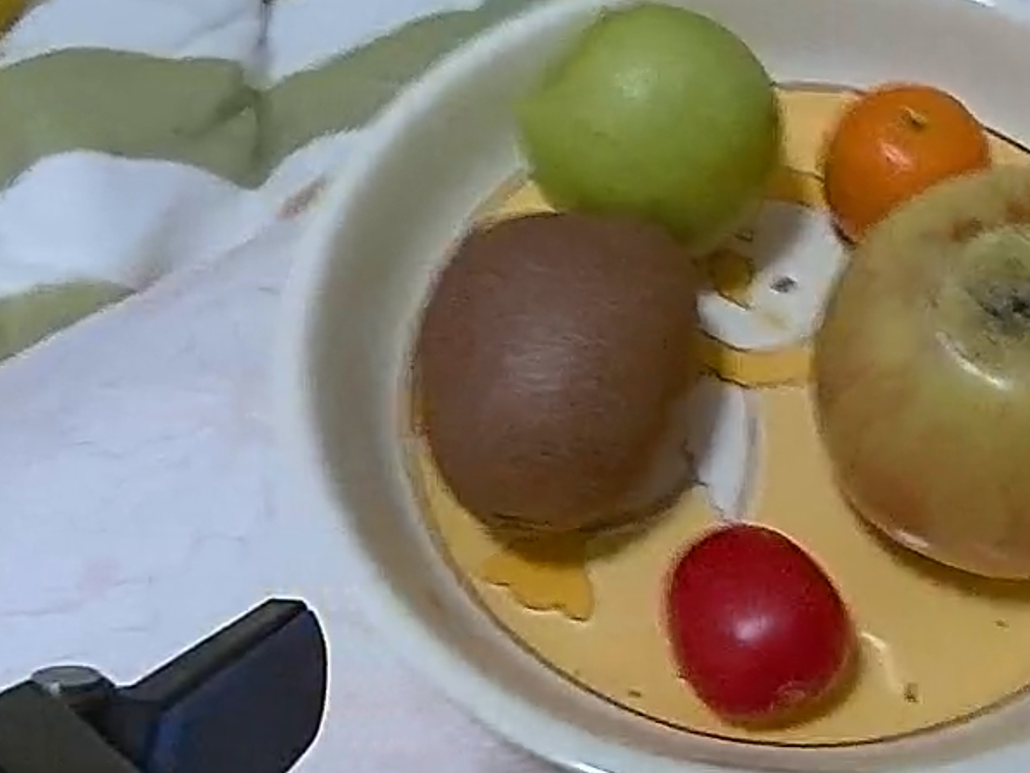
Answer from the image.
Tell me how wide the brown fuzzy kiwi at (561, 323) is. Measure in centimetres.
5.1 centimetres.

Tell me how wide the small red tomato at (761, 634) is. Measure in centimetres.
2.9 centimetres.

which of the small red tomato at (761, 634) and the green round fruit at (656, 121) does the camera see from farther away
The green round fruit.

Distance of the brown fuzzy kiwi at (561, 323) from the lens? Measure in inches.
8.9 inches.

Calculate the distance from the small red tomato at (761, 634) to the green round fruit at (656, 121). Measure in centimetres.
10.2 centimetres.

